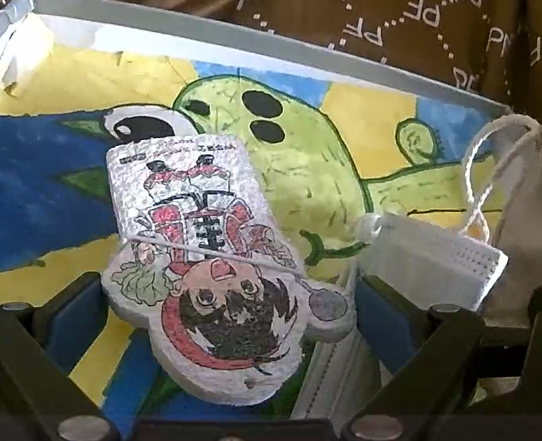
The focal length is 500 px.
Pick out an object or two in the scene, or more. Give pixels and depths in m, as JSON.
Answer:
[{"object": "sponge", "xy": [213, 270], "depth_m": 0.141}]

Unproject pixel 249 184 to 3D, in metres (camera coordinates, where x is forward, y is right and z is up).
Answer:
(0.168, -0.007, 0.012)

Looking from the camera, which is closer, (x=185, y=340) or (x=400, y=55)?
(x=185, y=340)

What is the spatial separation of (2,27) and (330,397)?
9.16 inches

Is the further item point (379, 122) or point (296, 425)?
point (379, 122)

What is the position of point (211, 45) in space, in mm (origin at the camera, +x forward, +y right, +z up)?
(291, -36, 106)

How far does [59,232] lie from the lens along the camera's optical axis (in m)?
0.19

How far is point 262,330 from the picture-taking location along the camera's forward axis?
0.423 ft

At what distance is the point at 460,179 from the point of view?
0.32 meters

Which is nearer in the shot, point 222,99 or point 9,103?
point 9,103

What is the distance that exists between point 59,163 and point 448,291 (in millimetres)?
174

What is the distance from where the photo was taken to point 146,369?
0.548ft

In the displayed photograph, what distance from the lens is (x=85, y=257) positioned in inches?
7.53

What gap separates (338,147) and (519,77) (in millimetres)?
211

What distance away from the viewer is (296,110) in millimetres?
302

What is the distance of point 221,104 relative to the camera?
28.3cm

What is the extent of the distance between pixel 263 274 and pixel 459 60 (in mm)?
324

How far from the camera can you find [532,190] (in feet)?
0.60
